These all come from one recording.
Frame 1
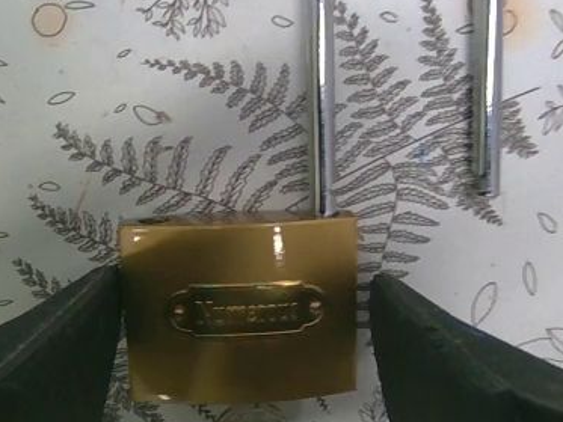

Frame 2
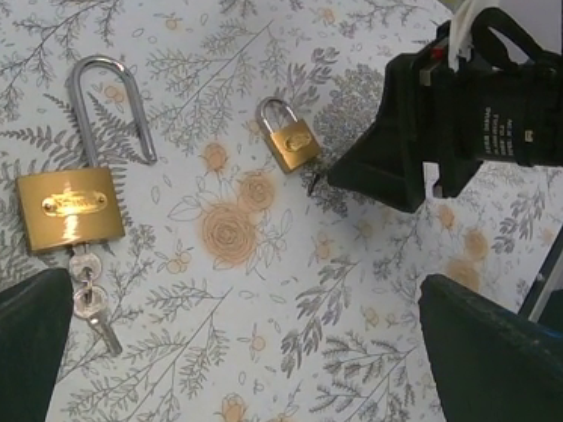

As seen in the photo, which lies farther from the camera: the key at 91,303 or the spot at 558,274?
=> The spot at 558,274
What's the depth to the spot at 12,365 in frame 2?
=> 111 millimeters
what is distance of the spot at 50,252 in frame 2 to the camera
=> 340 millimeters
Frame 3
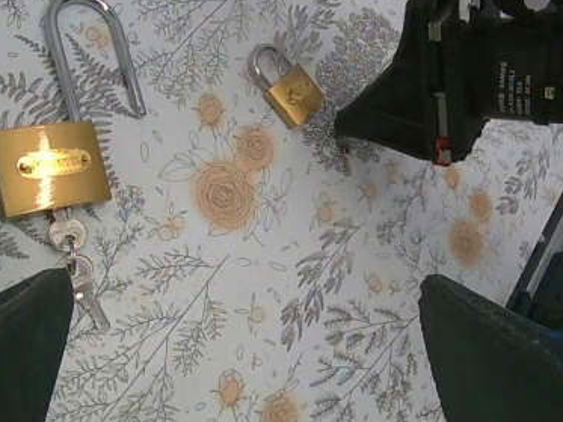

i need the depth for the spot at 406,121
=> 373 millimeters
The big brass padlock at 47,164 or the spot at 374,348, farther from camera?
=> The spot at 374,348
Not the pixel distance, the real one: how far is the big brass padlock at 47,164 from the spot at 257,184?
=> 137 millimeters
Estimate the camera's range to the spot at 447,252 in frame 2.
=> 511 millimeters
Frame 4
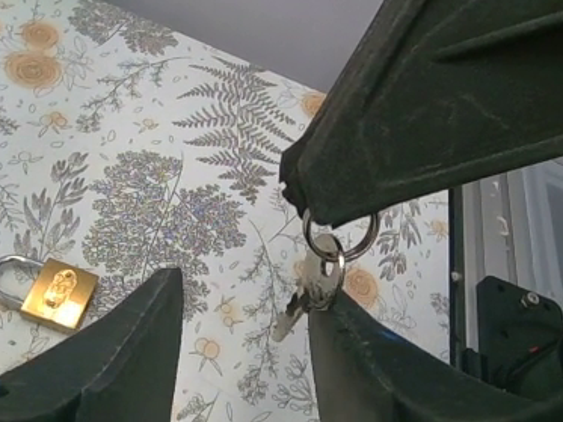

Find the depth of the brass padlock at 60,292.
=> 319 millimeters
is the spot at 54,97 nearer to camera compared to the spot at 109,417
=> No
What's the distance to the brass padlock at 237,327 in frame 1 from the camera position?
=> 137 millimeters
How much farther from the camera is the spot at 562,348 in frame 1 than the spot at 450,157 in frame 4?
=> 52 millimeters
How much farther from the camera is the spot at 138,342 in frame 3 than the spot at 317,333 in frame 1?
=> 180 millimeters
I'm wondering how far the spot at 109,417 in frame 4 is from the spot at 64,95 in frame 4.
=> 389 millimeters
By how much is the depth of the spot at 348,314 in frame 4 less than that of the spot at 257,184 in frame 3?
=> 275 millimeters
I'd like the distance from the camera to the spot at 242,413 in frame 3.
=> 347 millimeters
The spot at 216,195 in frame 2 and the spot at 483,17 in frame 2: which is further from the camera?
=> The spot at 216,195 in frame 2
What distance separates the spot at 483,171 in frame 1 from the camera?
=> 150 millimeters
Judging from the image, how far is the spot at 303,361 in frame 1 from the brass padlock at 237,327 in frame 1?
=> 18 millimeters
